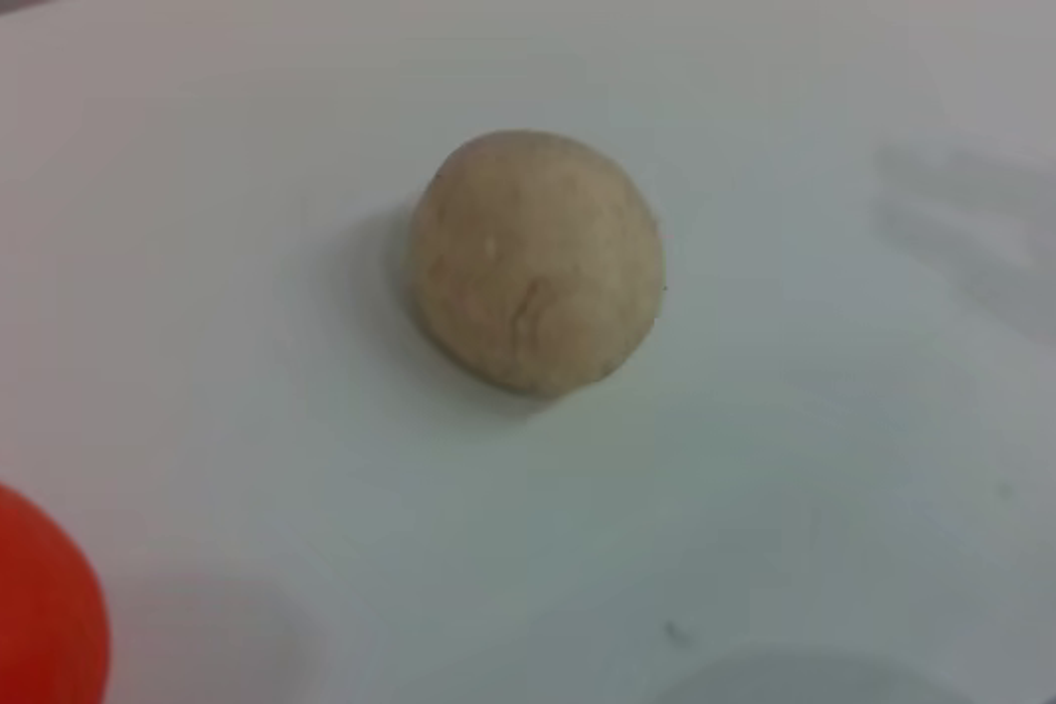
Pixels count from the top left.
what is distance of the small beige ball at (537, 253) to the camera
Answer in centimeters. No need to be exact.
26

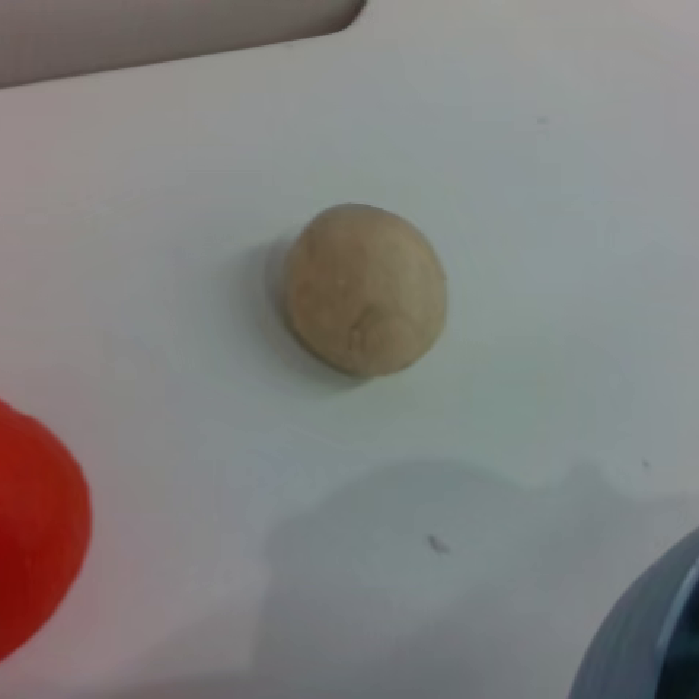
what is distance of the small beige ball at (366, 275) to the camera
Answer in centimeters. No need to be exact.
30

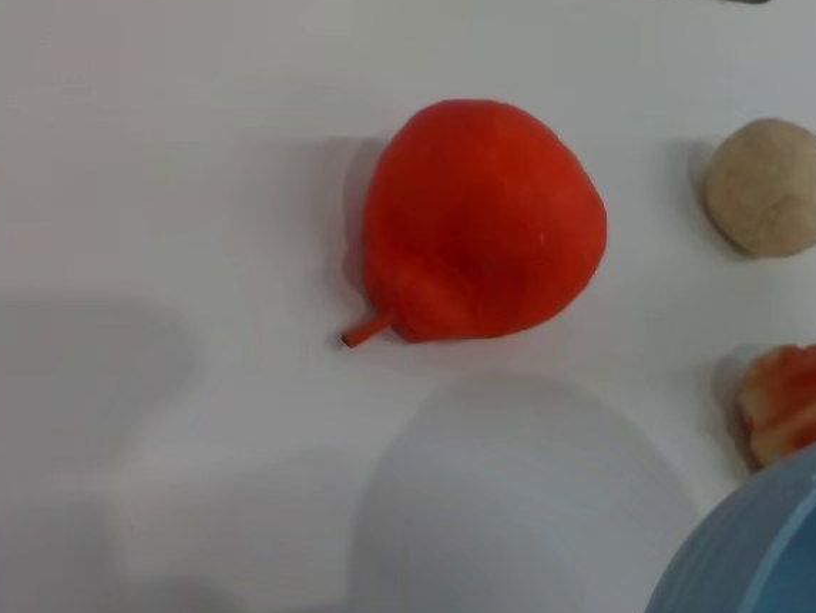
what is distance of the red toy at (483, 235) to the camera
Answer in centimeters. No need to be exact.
27

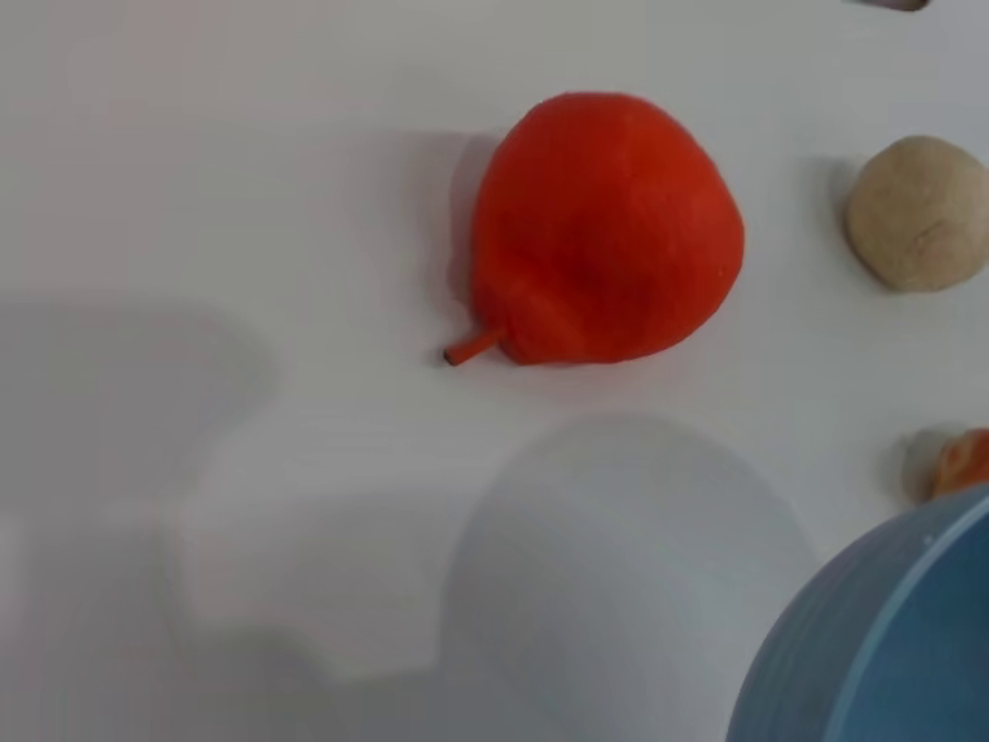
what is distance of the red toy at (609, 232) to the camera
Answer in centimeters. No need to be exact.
26

